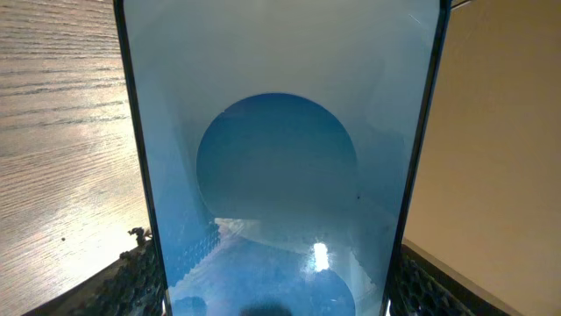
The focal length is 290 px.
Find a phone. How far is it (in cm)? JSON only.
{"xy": [279, 86], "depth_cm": 7.5}
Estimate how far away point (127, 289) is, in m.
0.074
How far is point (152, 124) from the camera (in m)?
0.078
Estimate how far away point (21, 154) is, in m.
0.124
